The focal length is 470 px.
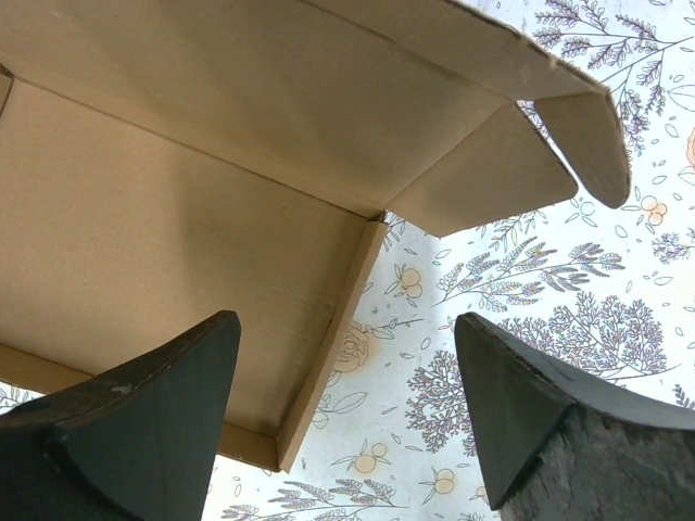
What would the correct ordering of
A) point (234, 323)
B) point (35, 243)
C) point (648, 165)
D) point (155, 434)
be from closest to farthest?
point (155, 434), point (234, 323), point (35, 243), point (648, 165)

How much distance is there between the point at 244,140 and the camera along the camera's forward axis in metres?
0.199

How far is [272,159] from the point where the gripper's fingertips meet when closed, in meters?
0.096

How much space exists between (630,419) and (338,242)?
7.59 inches

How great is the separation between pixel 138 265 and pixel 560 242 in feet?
0.748

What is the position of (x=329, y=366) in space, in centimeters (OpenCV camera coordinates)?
(-0.9, 5.1, 22.4)

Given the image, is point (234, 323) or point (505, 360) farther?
point (234, 323)

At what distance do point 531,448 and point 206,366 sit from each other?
3.04 inches

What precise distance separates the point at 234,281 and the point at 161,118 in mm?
86

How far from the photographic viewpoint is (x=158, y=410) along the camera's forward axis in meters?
0.089

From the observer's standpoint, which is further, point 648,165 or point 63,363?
point 648,165

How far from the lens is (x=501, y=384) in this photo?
10.6cm

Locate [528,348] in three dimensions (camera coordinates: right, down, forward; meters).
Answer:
(0.043, 0.021, 0.110)

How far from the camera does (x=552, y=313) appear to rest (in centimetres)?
26.3

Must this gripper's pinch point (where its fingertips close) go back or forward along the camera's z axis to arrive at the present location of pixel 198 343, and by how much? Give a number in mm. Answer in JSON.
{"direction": "back", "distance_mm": 36}

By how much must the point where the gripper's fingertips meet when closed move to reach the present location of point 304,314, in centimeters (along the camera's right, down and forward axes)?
(-2.2, 0.9, 10.1)

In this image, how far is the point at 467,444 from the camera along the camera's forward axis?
0.264 meters

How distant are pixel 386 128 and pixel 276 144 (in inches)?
2.72

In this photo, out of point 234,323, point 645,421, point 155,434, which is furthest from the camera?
point 234,323

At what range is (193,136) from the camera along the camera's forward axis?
22.3 centimetres

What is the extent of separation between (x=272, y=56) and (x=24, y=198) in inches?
7.47

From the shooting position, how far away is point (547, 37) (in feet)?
0.830

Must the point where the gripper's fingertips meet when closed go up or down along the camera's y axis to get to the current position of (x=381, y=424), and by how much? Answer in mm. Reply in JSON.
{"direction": "down", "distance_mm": 71}

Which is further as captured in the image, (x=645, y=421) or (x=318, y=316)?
(x=318, y=316)

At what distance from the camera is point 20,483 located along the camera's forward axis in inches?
2.12

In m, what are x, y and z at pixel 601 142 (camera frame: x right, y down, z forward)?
(0.040, -0.019, 0.074)

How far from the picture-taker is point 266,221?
246 millimetres
